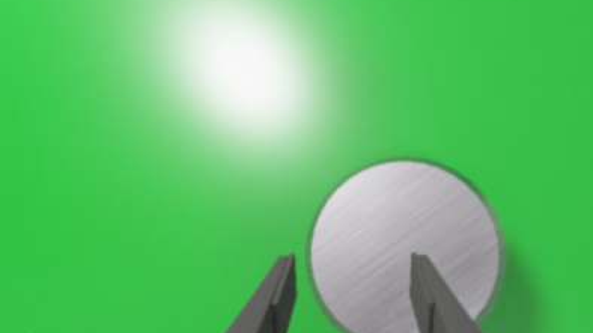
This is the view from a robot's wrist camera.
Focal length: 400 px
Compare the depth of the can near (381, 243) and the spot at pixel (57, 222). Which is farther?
the spot at pixel (57, 222)

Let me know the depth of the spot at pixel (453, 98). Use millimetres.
206 mm

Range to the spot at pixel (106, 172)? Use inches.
10.1 in

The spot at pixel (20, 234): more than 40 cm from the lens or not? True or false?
false

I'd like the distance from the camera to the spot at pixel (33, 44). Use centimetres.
30.7 cm

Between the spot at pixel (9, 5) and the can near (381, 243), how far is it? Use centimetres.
31.8 cm

